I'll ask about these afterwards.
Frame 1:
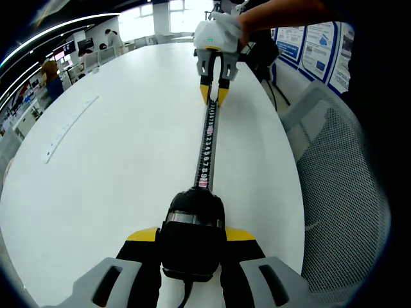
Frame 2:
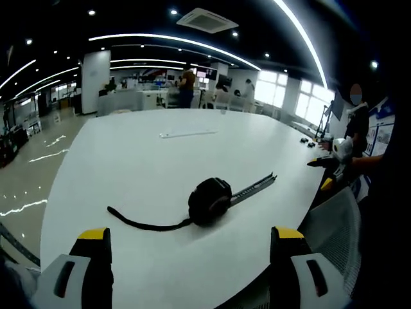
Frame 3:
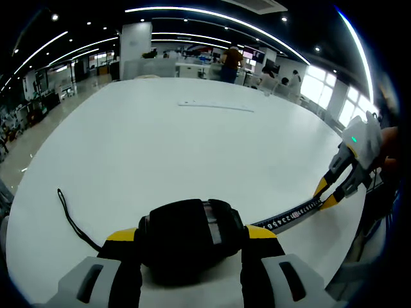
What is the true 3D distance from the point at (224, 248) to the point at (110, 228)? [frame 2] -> 225 millimeters
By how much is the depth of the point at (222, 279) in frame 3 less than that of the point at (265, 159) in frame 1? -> 112 millimeters
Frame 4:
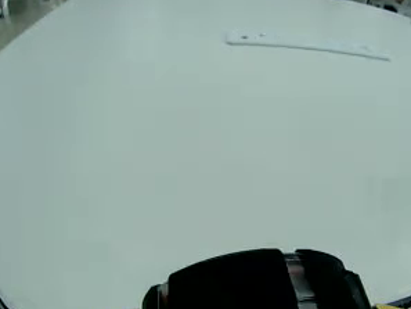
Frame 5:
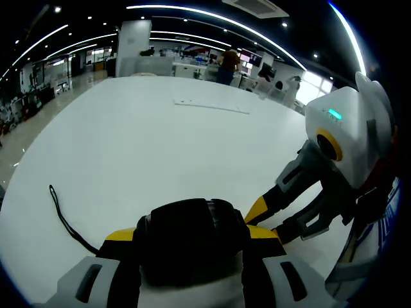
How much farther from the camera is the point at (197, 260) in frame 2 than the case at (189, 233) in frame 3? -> 122 millimeters
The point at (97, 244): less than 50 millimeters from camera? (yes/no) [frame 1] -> no
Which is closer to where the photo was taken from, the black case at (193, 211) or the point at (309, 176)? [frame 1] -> the black case at (193, 211)
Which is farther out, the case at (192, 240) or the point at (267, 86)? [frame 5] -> the point at (267, 86)
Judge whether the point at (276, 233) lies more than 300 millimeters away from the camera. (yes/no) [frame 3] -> no
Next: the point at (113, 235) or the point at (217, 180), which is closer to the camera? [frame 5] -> the point at (113, 235)
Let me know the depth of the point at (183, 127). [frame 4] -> 262 millimeters
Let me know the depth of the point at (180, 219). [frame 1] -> 82 millimeters
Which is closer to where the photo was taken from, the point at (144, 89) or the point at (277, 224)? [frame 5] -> the point at (277, 224)
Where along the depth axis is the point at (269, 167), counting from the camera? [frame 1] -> 209 millimeters
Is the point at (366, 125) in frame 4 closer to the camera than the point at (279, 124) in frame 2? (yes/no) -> yes
